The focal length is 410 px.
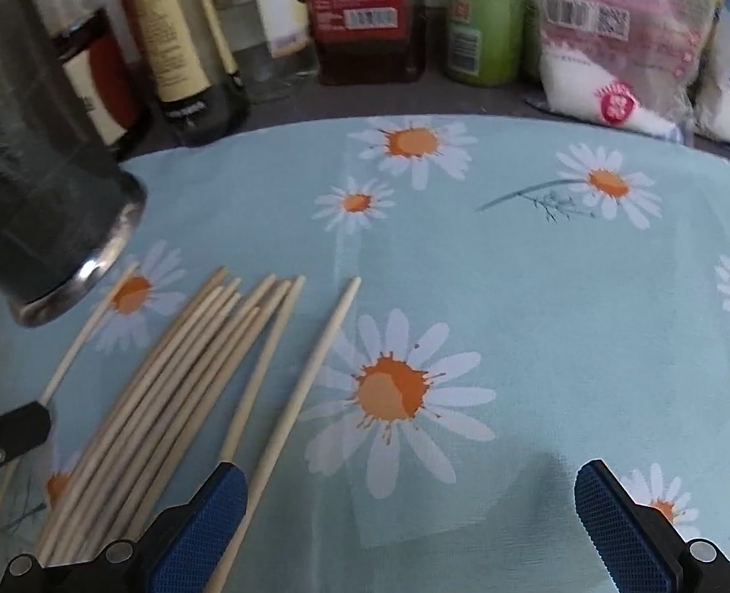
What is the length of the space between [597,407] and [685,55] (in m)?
0.22

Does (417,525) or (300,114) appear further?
(300,114)

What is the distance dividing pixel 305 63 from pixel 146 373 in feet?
0.72

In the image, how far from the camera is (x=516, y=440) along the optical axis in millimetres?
117

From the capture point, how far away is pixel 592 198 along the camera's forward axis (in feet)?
0.57

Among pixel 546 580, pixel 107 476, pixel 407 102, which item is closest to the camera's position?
pixel 546 580

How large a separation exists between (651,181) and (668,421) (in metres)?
0.14

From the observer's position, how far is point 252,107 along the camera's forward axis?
0.845 feet

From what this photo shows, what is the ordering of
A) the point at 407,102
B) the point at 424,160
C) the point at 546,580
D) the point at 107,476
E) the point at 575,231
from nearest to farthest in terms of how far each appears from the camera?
the point at 546,580 < the point at 107,476 < the point at 575,231 < the point at 424,160 < the point at 407,102

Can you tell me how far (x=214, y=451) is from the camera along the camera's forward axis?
0.13 metres

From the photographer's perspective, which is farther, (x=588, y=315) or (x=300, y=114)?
(x=300, y=114)

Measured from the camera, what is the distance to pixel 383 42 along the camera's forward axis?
229mm

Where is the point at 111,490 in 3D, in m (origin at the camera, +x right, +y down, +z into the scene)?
(-0.100, 0.069, 0.121)

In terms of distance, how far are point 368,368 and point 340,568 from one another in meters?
0.07

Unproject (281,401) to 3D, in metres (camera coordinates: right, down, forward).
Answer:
(-0.029, 0.035, 0.135)

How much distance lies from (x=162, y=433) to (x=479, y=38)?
0.889ft

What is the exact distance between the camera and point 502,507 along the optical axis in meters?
0.11

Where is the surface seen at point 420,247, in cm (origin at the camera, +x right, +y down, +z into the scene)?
(2.2, -2.0, 16.6)

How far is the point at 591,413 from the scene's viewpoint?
0.389 ft

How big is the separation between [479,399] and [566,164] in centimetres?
14.0

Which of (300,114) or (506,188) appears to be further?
(300,114)

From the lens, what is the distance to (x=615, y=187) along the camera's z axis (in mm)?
178

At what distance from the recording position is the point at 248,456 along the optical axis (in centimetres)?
12.5
